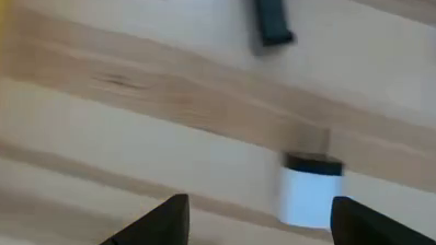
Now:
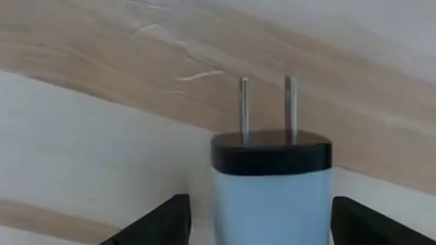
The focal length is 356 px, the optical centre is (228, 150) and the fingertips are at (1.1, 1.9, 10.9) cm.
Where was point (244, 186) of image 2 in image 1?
[302, 179]
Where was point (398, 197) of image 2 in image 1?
[387, 189]
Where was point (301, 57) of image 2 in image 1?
[333, 112]
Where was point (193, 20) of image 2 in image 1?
[273, 95]
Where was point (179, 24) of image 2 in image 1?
[266, 97]
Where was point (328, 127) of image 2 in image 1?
[346, 149]
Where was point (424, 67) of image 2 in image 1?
[402, 114]
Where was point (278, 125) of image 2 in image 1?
[319, 152]
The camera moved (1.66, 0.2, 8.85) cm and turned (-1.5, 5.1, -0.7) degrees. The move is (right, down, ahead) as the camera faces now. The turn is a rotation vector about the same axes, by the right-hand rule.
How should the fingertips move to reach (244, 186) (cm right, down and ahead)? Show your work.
Match in image 1: (302, 179)
Lens distortion: small
Corrected for the turn = (302, 179) rotated by (1.5, -5.1, 0.7) degrees = (269, 170)
Disparity in x = 269 − 244 = 25 px
Pixels from centre = 269 − 228 = 41 px
Depth = (focal length × move right − pixels from centre × move ahead) ÷ disparity = (356 × 1.66 − 41 × 8.85) ÷ 25 = (590.96 − 362.85) ÷ 25 = 228.11 ÷ 25 = 9.1 cm
Right of the camera = (x − centre x) × depth ÷ focal length = (244 − 228) × 9.1 ÷ 356 = 0.4 cm
Down from the camera = (y − centre y) × depth ÷ focal length = (186 − 150) × 9.1 ÷ 356 = 0.9 cm
From the fingertips = (right, down, depth) − fingertips = (0.4, 0.9, 9.1) − (1.1, 1.9, 10.9) = (-0.7, -1.0, -1.8) cm
Would closing now pinch that exact spot? maybe
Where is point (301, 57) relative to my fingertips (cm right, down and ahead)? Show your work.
Match in image 1: (333, 112)
Lens distortion: small
Corrected for the turn = (333, 112) rotated by (1.5, -5.1, 0.7) degrees = (300, 105)
Disparity in y = 105 − 57 = 48 px
Pixels from centre = 105 − 150 = -45 px
Depth = (focal length × move down − pixels from centre × move ahead) ÷ disparity = (356 × 0.2 − (-45) × 8.85) ÷ 48 = (71.2 − (-398.25)) ÷ 48 = 469.45 ÷ 48 = 9.8 cm
Right of the camera = (x − centre x) × depth ÷ focal length = (301 − 228) × 9.8 ÷ 356 = 2.0 cm
Down from the camera = (y − centre y) × depth ÷ focal length = (57 − 150) × 9.8 ÷ 356 = -2.6 cm
From the fingertips = (right, down, depth) − fingertips = (2.0, -2.6, 9.8) − (1.1, 1.9, 10.9) = (0.9, -4.5, -1.1) cm
Would closing now pinch that exact spot? no
